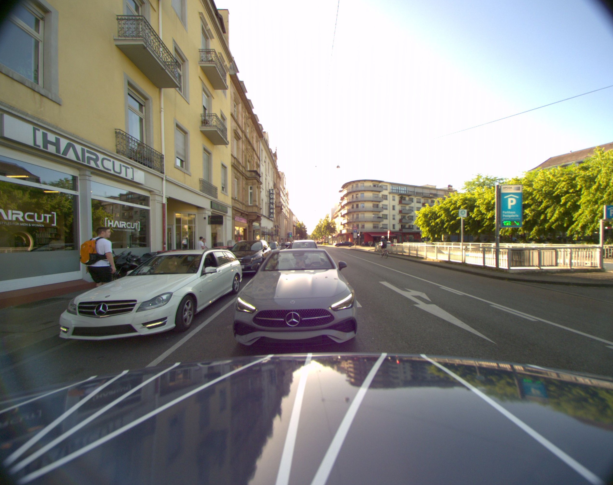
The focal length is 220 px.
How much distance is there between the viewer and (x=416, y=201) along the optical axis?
223 ft

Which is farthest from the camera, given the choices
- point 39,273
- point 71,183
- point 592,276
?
point 592,276

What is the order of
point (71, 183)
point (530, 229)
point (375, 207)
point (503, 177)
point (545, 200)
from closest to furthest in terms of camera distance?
point (71, 183) → point (545, 200) → point (530, 229) → point (503, 177) → point (375, 207)

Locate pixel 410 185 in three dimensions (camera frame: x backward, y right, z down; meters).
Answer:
(-66.63, 31.74, -17.30)

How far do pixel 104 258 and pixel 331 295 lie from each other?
514 cm

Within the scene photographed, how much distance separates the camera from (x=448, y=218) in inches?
1137

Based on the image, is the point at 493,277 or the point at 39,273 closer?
the point at 39,273

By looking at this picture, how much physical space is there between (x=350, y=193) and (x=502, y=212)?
55.3 metres

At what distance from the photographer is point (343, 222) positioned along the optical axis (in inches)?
2634

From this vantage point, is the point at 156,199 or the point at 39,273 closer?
the point at 39,273

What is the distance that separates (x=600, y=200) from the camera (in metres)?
14.0

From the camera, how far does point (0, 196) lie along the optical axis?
344 inches

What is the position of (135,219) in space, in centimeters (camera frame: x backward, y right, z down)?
(-932, -716, -96)

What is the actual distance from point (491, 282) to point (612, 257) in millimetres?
13080

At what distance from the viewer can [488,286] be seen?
25.8 ft

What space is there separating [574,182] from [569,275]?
12918mm

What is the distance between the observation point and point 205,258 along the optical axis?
214 inches

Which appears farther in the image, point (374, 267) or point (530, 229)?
point (530, 229)

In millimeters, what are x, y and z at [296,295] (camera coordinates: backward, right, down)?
(-3244, -144, 784)

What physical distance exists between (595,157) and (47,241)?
107 ft

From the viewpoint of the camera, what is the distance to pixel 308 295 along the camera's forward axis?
3222 millimetres

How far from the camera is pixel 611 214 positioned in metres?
9.29

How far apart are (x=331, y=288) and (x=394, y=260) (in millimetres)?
15001
